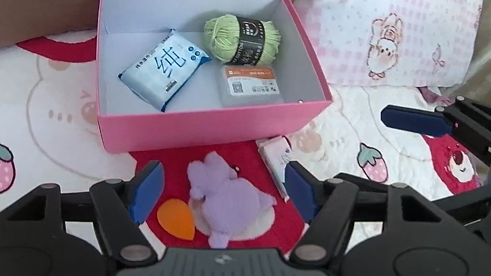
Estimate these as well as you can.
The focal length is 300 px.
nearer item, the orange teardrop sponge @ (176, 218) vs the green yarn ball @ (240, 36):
the orange teardrop sponge
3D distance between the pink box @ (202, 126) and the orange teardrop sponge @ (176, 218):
11.3 cm
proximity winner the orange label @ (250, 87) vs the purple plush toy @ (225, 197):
the purple plush toy
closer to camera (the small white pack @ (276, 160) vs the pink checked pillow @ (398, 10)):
the small white pack
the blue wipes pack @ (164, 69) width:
7.4 cm
